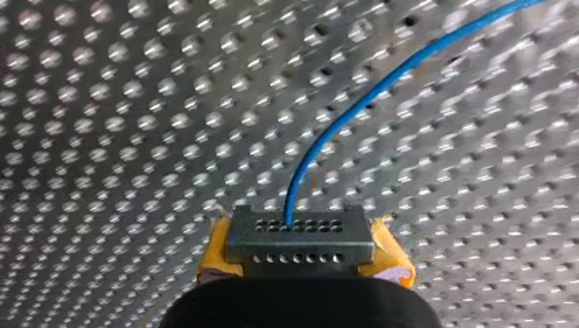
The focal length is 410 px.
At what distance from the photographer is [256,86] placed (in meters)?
0.21

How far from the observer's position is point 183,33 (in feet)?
0.64

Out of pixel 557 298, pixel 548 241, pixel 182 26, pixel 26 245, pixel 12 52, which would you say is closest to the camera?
pixel 182 26

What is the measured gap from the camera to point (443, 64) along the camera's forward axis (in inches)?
7.39

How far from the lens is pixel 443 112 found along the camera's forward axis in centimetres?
20.1

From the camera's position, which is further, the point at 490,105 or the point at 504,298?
the point at 504,298

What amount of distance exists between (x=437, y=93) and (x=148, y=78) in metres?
0.14

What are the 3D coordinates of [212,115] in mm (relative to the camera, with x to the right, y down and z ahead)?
(-42, -32, 220)

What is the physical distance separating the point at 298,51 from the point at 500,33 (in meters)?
0.09

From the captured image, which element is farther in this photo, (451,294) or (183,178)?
(451,294)

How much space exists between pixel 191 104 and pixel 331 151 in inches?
3.09

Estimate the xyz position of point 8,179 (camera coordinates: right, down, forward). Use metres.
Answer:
(-0.187, 0.003, 0.272)

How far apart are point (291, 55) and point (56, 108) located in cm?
13.9

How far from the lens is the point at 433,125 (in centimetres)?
20.5

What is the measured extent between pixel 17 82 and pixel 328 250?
0.21 metres

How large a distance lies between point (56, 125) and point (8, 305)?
22.6 cm

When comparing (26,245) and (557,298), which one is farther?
(26,245)

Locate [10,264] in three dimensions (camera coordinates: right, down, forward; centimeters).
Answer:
(-22.5, 7.1, 32.9)

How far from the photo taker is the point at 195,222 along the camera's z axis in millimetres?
270

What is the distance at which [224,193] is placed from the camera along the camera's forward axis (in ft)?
0.83

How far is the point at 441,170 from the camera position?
0.22 m

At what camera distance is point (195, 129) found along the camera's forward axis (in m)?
0.23

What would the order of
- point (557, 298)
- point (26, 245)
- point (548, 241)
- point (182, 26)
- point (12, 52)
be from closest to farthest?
point (182, 26)
point (12, 52)
point (548, 241)
point (557, 298)
point (26, 245)
